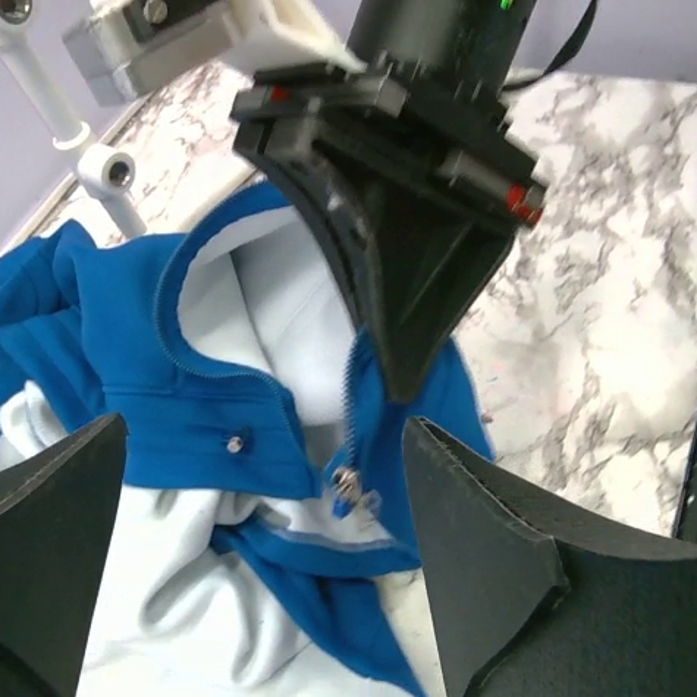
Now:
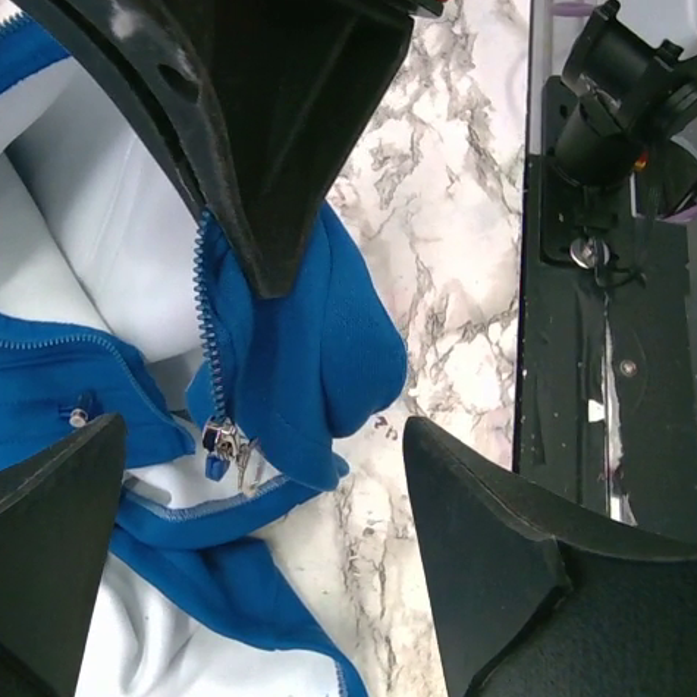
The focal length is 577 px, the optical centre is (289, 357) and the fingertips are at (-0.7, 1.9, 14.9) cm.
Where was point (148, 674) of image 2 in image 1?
[255, 671]
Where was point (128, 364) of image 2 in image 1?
[285, 405]
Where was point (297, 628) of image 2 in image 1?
[389, 664]
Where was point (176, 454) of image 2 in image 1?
[306, 493]
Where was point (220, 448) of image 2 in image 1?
[344, 489]
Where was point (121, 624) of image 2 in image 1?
[240, 621]
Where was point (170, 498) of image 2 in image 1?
[290, 522]
